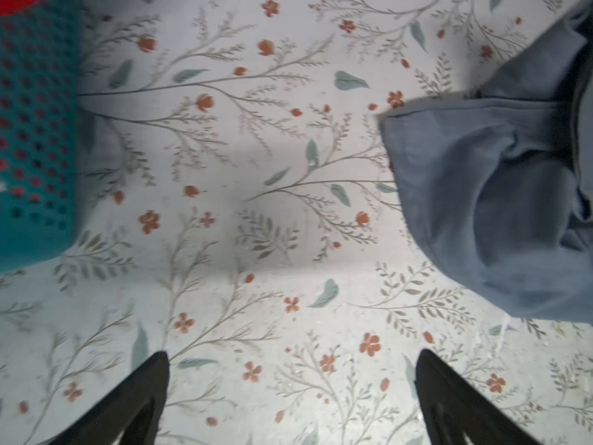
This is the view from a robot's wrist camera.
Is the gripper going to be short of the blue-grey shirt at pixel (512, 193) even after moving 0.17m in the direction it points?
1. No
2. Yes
1.
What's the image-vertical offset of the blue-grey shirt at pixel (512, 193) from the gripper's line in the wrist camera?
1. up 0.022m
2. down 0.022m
1.
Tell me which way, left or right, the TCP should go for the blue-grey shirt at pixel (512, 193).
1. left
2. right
2.
